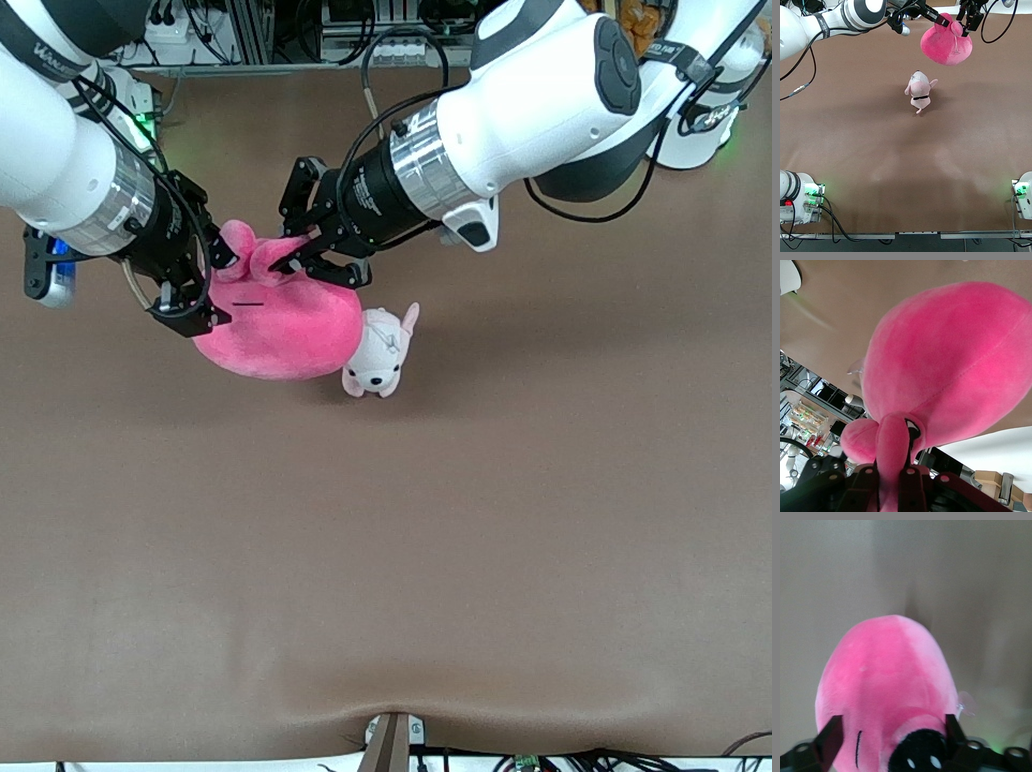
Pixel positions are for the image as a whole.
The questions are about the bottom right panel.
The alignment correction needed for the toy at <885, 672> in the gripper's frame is 1 cm to the left and 4 cm up.
